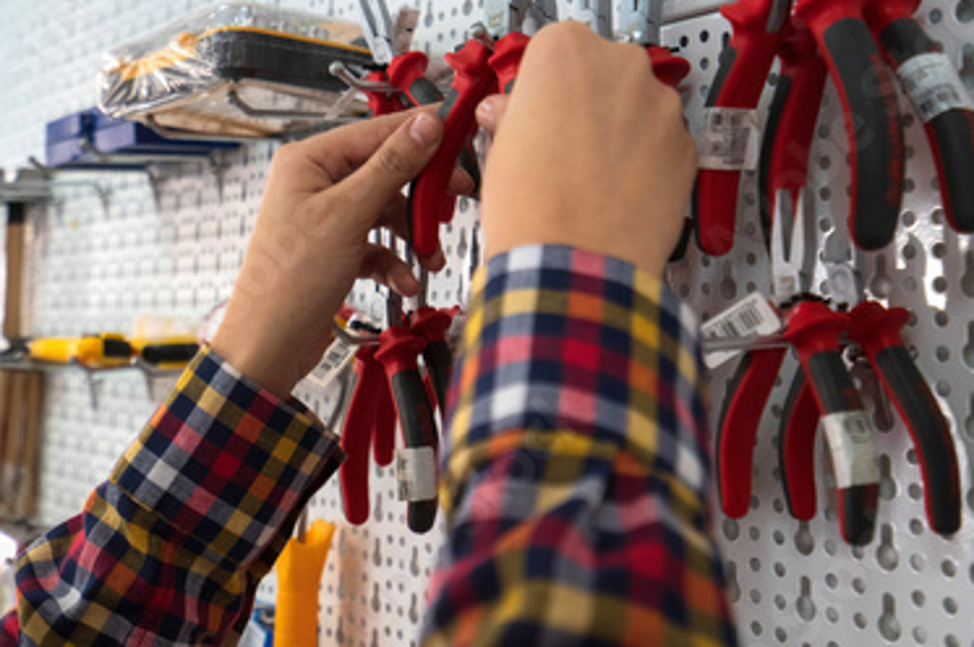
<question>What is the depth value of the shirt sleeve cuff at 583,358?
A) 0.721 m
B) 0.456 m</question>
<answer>B) 0.456 m</answer>
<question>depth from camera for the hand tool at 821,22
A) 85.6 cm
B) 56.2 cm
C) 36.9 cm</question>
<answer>B) 56.2 cm</answer>
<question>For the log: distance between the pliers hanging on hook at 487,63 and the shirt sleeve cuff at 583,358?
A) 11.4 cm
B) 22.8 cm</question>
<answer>B) 22.8 cm</answer>
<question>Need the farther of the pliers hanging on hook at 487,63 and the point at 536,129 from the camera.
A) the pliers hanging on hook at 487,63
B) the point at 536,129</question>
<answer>A) the pliers hanging on hook at 487,63</answer>
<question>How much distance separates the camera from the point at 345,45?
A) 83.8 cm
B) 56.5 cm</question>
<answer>A) 83.8 cm</answer>
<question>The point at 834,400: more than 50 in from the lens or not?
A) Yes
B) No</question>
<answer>B) No</answer>
